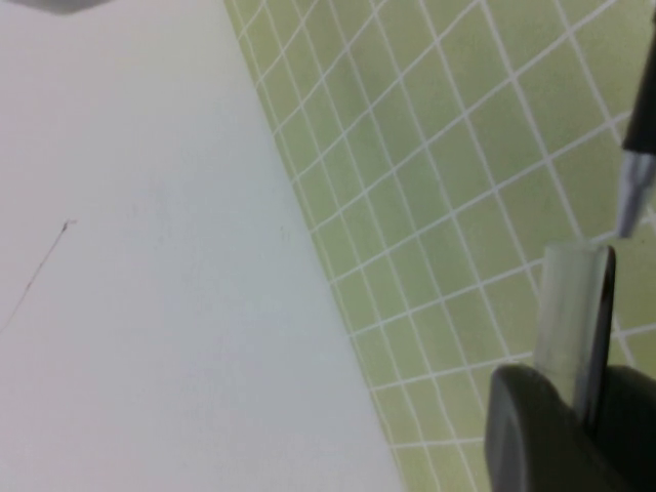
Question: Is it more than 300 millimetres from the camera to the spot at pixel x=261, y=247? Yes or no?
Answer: Yes.

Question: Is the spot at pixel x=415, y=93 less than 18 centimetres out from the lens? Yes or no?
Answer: No.

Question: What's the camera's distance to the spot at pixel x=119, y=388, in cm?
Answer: 47.4 centimetres, roughly.

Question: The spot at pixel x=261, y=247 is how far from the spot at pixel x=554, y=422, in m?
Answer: That's roughly 0.480 metres.

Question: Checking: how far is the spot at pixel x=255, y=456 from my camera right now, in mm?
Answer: The depth is 502 millimetres.

